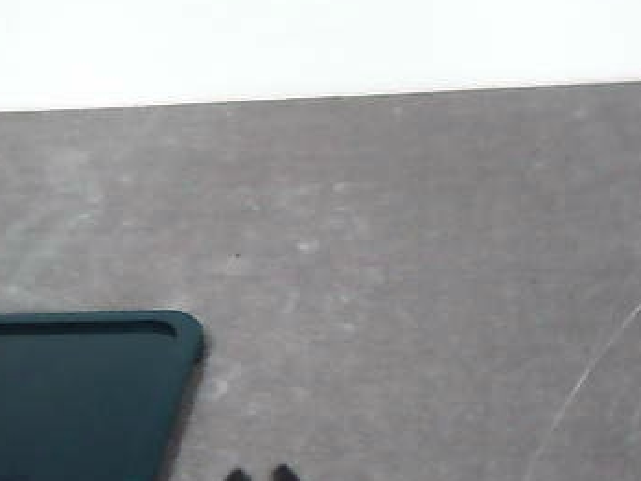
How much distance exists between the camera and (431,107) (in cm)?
67.7

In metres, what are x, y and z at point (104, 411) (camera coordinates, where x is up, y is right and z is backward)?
(-0.073, -0.092, -0.344)

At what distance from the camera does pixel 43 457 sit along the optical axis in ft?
1.043

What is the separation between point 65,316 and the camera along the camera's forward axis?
0.409 m

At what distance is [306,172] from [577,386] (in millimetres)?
272

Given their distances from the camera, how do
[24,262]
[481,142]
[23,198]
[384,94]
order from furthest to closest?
[384,94], [481,142], [23,198], [24,262]

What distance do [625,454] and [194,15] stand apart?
19.90 inches

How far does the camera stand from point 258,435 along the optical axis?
0.330 m

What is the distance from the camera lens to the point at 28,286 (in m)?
0.449

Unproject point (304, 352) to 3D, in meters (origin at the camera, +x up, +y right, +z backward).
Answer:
(-0.052, -0.007, -0.381)

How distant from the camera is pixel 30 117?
2.364 ft

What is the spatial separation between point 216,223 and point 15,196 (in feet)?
0.520

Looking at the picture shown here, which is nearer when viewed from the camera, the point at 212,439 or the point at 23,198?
the point at 212,439

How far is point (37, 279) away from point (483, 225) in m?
0.255

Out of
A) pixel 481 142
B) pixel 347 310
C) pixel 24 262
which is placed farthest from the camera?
pixel 481 142

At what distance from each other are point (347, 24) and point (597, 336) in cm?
38.7

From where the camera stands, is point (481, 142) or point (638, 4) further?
point (638, 4)

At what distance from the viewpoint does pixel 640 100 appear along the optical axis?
661 mm

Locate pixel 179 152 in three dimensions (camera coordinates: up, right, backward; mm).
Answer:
(67, -106, -624)

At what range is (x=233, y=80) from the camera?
71.0cm

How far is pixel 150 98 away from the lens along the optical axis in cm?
72.0

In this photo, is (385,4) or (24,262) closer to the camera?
(24,262)

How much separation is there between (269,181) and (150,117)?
0.188 metres
